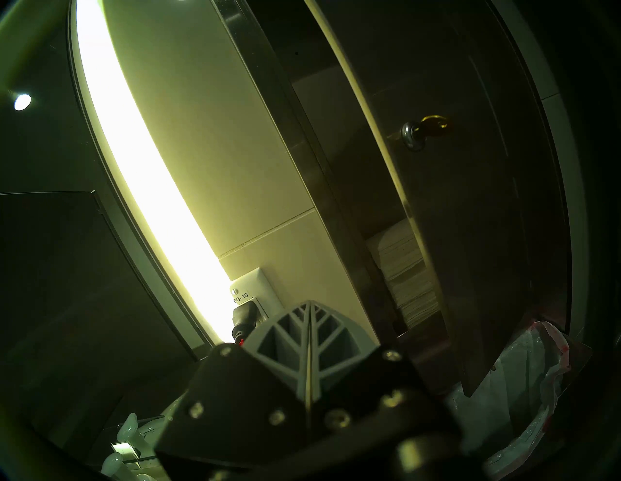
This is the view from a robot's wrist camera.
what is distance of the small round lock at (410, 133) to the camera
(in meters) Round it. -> 0.15 metres.
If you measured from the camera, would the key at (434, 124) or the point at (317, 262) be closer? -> The key at (434, 124).
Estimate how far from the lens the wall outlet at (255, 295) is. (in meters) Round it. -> 0.26 metres.
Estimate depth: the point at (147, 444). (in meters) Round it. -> 0.25 metres.
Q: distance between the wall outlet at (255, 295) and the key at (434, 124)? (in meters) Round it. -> 0.23 metres.
